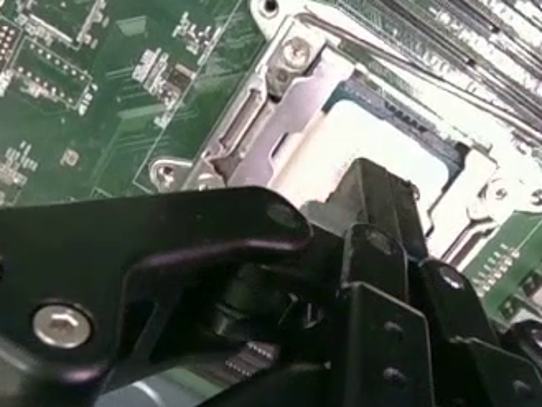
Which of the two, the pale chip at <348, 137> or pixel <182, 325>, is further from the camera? pale chip at <348, 137>
